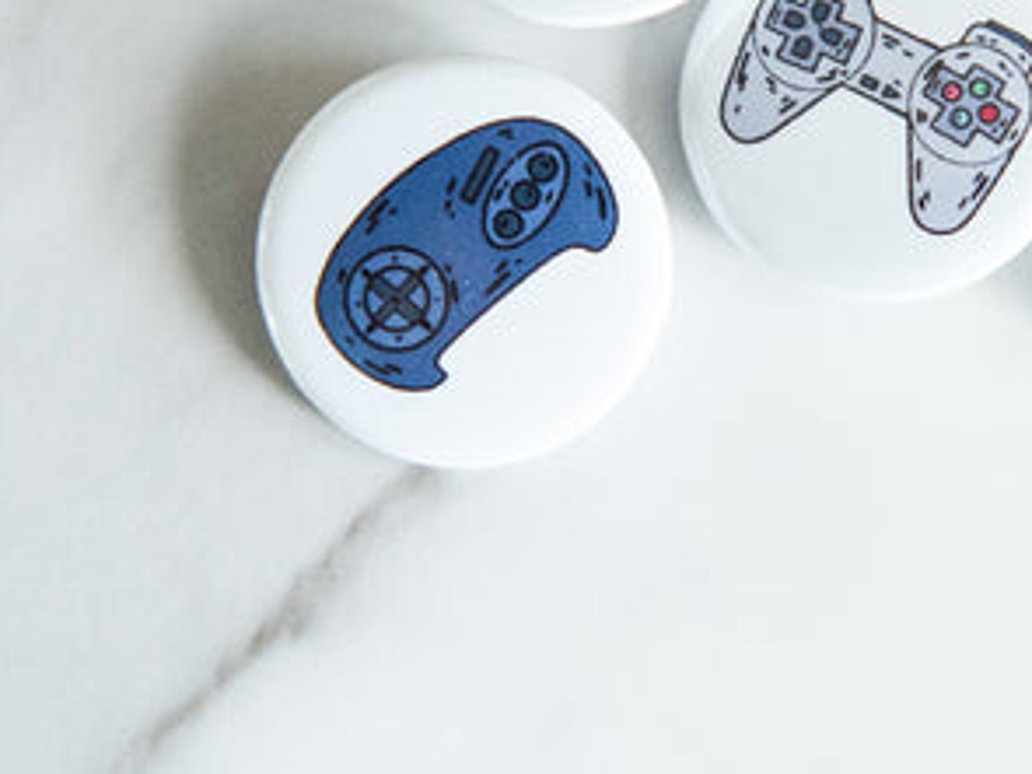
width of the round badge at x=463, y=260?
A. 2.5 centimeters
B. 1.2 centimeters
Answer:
A
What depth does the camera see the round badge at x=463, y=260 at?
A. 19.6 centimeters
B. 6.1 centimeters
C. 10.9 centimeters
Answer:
A
